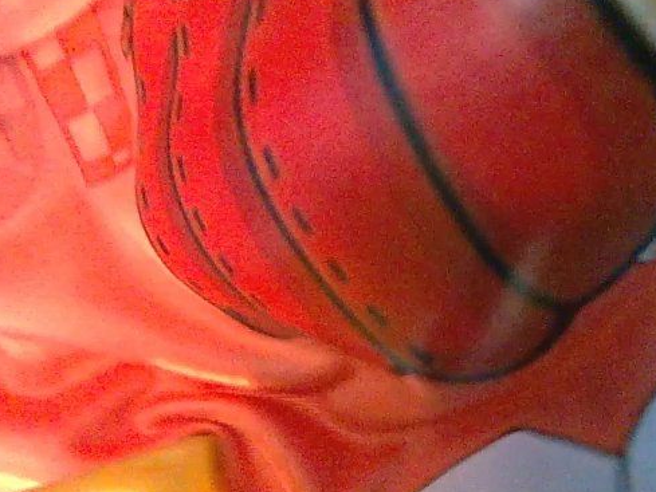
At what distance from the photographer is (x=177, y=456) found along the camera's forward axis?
0.271ft

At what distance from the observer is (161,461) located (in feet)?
0.266

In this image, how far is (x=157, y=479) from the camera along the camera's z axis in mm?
76

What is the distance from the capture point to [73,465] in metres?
0.120

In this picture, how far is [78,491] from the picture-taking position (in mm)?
73
